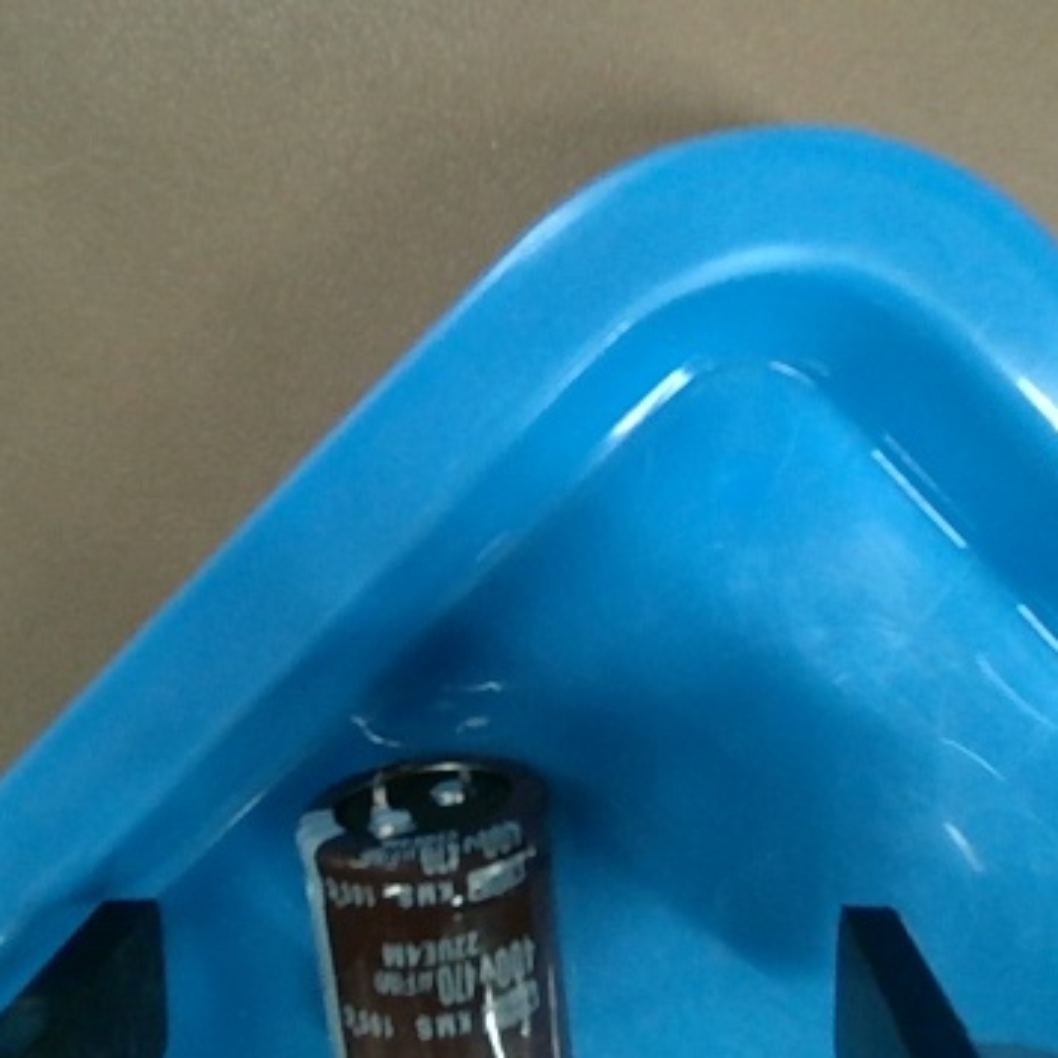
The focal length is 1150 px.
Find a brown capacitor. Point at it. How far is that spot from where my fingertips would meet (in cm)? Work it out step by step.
Where the fingertips would meet: pixel (500, 968), depth ≈ 16.4 cm
Brown capacitor: pixel (448, 982), depth ≈ 12.8 cm
Forward = object depth - fingertip depth = 12.8 - 16.4 = -3.6 cm
Right of the fingertips ≈ -0.3 cm
Down from the fingertips ≈ -1.2 cm
Total distance = √(forward² + right² + down²) = √((-3.6)² + (-0.3)² + (-1.2)²) = 3.8 cm
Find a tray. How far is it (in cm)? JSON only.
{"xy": [804, 200], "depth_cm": 10.8}
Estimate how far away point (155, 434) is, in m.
0.148
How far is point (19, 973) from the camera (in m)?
0.134
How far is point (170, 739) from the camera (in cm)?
12.2
